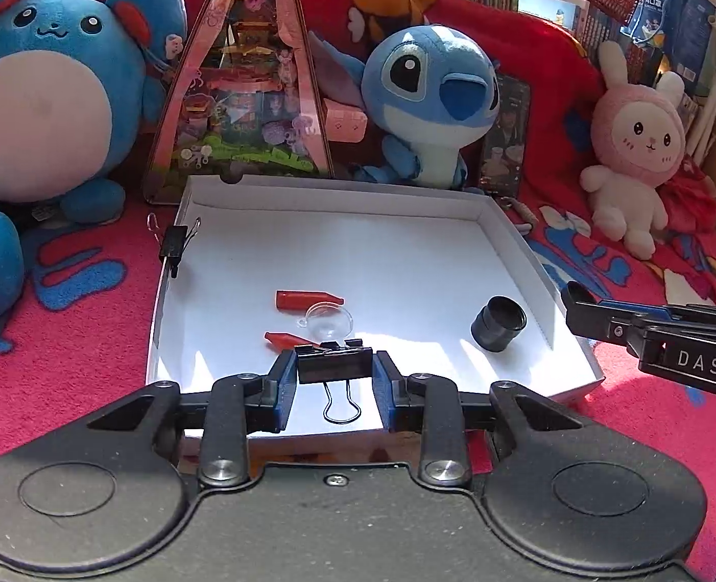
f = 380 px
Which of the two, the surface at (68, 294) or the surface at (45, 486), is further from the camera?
surface at (68, 294)
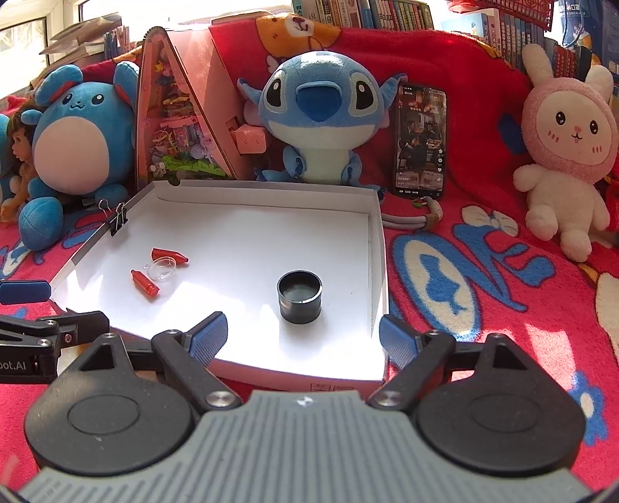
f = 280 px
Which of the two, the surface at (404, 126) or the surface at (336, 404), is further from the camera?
surface at (404, 126)
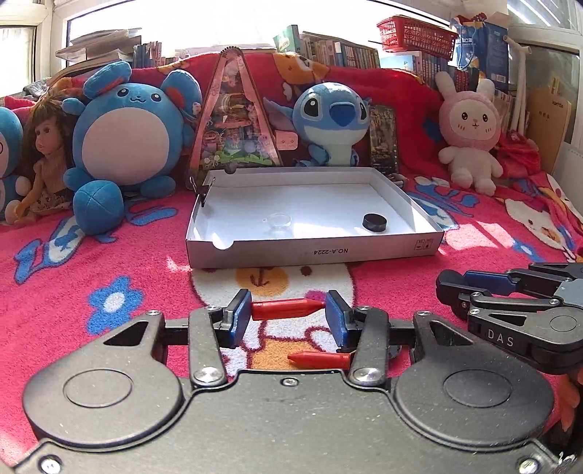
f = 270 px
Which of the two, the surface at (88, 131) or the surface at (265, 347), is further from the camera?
surface at (88, 131)
